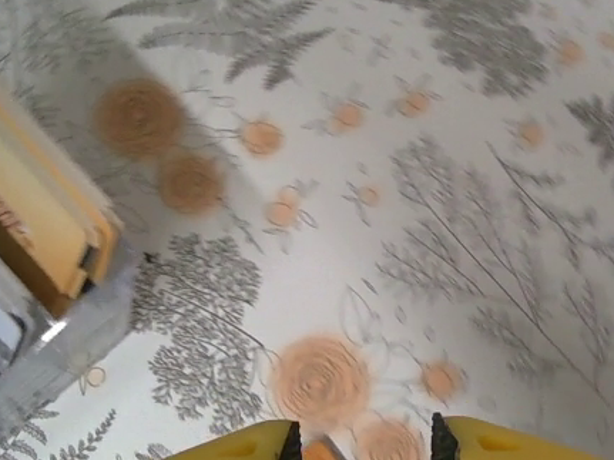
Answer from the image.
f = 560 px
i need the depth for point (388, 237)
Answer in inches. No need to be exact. 10 in
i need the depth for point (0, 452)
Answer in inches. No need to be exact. 9 in
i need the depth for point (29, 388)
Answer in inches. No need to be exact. 8 in
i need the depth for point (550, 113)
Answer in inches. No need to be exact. 11 in
